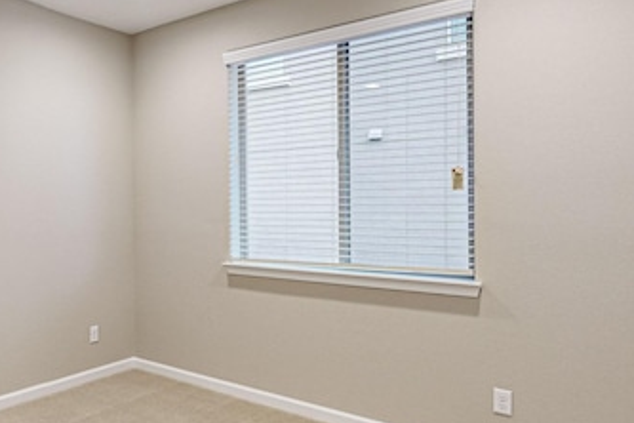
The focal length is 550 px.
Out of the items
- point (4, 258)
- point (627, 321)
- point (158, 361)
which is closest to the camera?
point (627, 321)

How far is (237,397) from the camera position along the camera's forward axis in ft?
11.8

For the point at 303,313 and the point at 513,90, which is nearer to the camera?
the point at 513,90

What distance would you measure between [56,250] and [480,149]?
272 cm

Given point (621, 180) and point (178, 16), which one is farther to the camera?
point (178, 16)

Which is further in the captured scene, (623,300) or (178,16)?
(178,16)

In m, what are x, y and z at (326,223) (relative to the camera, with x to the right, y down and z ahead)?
(0.04, 0.07, 3.40)

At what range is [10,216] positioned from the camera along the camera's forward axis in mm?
3255

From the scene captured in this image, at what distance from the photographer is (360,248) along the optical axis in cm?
325

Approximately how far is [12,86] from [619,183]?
11.0 feet

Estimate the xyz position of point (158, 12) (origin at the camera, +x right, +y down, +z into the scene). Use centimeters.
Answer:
(-110, -137, 366)

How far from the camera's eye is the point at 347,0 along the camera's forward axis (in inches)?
125

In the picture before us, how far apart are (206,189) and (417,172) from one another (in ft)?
4.92

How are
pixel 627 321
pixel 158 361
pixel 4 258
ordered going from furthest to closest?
1. pixel 158 361
2. pixel 4 258
3. pixel 627 321

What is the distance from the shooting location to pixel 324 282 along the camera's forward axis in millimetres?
3285

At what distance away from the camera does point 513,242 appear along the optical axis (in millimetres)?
2747

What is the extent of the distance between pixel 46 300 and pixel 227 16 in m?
2.26

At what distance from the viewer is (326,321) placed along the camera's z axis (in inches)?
129

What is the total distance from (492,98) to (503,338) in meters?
1.14

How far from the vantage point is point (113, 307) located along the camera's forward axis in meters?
3.98

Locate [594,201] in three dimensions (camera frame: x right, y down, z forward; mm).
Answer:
(1169, -47, 2570)

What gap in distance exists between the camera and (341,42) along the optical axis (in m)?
3.23

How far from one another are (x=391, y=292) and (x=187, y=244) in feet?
5.12
